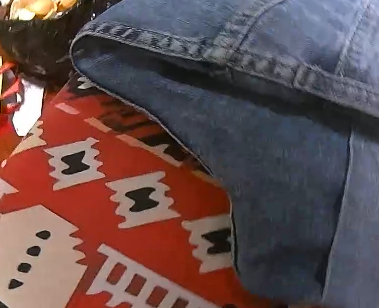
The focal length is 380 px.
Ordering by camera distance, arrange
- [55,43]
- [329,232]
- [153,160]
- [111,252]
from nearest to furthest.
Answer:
[329,232] → [111,252] → [153,160] → [55,43]

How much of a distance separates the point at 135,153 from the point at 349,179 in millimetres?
110

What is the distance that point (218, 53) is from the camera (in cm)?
18.7

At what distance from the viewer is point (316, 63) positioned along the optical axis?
17.4 cm

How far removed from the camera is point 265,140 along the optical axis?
0.17 meters

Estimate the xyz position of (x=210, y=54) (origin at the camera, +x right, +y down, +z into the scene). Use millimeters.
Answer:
(10, -51, 188)

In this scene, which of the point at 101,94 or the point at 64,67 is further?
the point at 64,67

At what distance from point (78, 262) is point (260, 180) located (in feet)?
0.31

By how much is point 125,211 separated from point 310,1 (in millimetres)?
167

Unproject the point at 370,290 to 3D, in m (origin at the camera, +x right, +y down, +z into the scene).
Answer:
(0.078, 0.057, 0.140)

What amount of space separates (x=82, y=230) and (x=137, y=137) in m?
0.06

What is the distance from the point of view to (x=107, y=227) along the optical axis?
0.18m

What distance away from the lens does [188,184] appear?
7.53 inches

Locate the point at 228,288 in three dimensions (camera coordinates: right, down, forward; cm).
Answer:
(1.8, 6.2, 16.7)

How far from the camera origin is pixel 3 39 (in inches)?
28.43

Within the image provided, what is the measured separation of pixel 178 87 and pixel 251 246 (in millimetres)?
92

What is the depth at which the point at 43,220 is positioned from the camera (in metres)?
0.18

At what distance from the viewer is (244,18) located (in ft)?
0.63

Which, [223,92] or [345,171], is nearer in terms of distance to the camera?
[345,171]

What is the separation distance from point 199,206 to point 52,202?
0.08 meters

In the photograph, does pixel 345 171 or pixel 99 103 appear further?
pixel 99 103

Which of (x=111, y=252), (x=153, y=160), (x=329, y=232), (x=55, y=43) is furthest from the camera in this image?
(x=55, y=43)

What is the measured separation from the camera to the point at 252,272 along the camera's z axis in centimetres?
14.7
